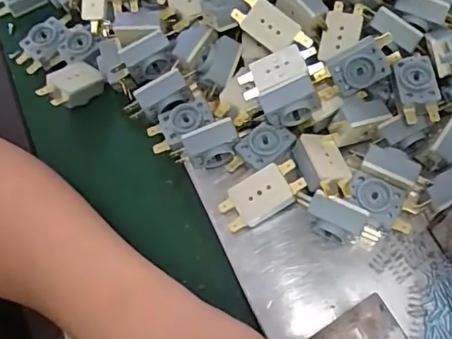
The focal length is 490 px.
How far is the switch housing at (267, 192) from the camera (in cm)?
33.1
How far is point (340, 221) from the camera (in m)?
0.310
